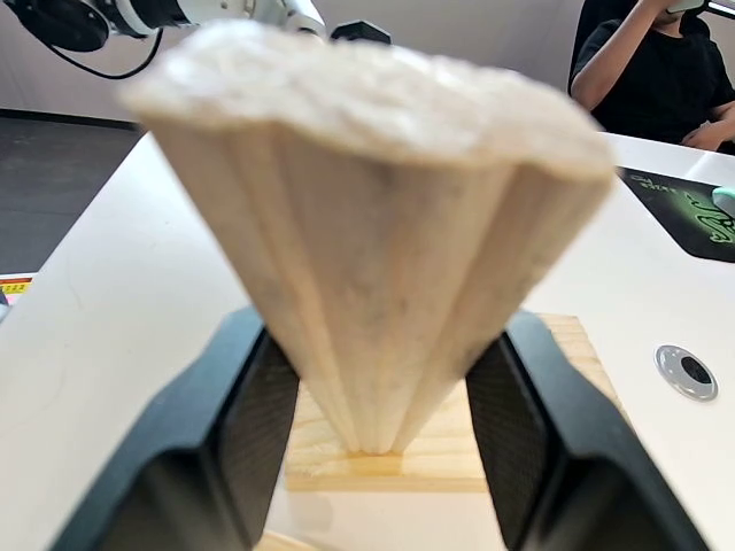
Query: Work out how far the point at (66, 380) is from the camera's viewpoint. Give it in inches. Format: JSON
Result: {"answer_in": 8.8}
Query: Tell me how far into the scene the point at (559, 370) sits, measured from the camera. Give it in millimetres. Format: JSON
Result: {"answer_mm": 63}
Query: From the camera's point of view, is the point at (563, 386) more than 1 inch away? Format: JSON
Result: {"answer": true}
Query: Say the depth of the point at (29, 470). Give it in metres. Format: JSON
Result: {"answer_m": 0.188}
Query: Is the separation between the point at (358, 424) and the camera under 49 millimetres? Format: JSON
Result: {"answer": false}
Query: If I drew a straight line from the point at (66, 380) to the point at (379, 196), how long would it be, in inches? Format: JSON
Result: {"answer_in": 10.7}
